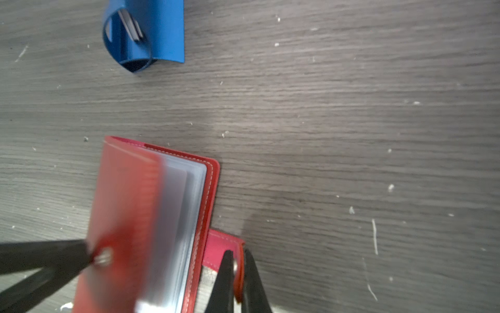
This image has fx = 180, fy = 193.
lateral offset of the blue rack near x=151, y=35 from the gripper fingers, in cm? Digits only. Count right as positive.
-5.4
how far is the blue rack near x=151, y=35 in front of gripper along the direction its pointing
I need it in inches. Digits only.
2.7
